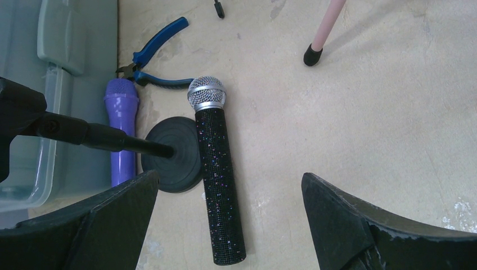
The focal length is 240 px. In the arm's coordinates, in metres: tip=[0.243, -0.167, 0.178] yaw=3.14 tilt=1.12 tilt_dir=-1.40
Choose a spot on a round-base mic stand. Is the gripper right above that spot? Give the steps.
Round-base mic stand: pixel (167, 148)
Spot straight below the gripper: (280, 187)
Gap right in the image ~ -0.144 m
Gap up in the image ~ 0.051 m
Image right, in the arm's axes = (cos(yaw), sin(yaw)) = (cos(3.14), sin(3.14)) = (-1.000, 0.002)
Image up, in the arm's axes = (-sin(yaw), cos(yaw)) = (-0.002, -1.000)
Move = gap right * image right + gap up * image up = -0.144 * (-1.000, 0.002) + 0.051 * (-0.002, -1.000) = (0.144, -0.051) m
New position = tip + move = (0.243, -0.167) + (0.144, -0.051) = (0.387, -0.218) m
Length of the move = sqrt(0.144**2 + (-0.051)**2) = 0.153 m
Lined up (within 0.02 m)? 0.153 >= 0.02, so no
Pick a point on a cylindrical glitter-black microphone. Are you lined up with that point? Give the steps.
Cylindrical glitter-black microphone: pixel (206, 94)
Spot straight below the gripper: (280, 187)
Gap right in the image ~ -0.080 m
Gap up in the image ~ 0.114 m
Image right, in the arm's axes = (cos(yaw), sin(yaw)) = (cos(3.14), sin(3.14)) = (-1.000, 0.002)
Image up, in the arm's axes = (-sin(yaw), cos(yaw)) = (-0.002, -1.000)
Move = gap right * image right + gap up * image up = -0.080 * (-1.000, 0.002) + 0.114 * (-0.002, -1.000) = (0.080, -0.114) m
New position = tip + move = (0.243, -0.167) + (0.080, -0.114) = (0.323, -0.281) m
Length of the move = sqrt(0.080**2 + (-0.114)**2) = 0.139 m
Lined up (within 0.02 m)? 0.139 >= 0.02, so no
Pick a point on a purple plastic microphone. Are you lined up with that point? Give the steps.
Purple plastic microphone: pixel (121, 100)
Spot straight below the gripper: (280, 187)
Gap right in the image ~ -0.220 m
Gap up in the image ~ 0.125 m
Image right, in the arm's axes = (cos(yaw), sin(yaw)) = (cos(3.14), sin(3.14)) = (-1.000, 0.002)
Image up, in the arm's axes = (-sin(yaw), cos(yaw)) = (-0.002, -1.000)
Move = gap right * image right + gap up * image up = -0.220 * (-1.000, 0.002) + 0.125 * (-0.002, -1.000) = (0.220, -0.125) m
New position = tip + move = (0.243, -0.167) + (0.220, -0.125) = (0.463, -0.292) m
Length of the move = sqrt(0.220**2 + (-0.125)**2) = 0.253 m
Lined up (within 0.02 m)? 0.253 >= 0.02, so no
